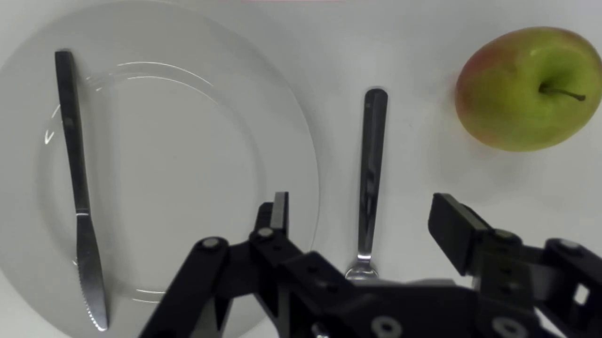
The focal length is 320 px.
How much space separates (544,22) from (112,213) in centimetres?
33.3

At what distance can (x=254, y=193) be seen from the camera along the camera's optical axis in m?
0.234

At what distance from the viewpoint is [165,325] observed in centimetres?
7.6

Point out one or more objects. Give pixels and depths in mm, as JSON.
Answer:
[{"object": "red-green apple", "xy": [526, 89], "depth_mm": 158}]

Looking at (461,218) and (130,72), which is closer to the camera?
(461,218)

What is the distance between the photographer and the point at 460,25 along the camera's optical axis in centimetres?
21.6

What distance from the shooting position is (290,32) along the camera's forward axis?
0.229m

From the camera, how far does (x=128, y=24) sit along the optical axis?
218 millimetres

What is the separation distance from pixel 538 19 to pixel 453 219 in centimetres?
16.7

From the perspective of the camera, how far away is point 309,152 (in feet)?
0.691

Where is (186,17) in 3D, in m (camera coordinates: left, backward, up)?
(0.072, -0.212, 0.100)

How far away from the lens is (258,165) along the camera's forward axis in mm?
230

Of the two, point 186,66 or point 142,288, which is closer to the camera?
point 186,66

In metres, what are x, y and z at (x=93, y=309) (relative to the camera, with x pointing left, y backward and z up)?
(0.151, -0.241, -0.105)

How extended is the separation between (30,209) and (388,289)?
0.901 feet

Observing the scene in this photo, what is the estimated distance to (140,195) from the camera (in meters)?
0.244

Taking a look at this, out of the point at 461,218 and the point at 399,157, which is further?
the point at 399,157

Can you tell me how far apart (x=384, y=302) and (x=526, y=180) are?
0.199m
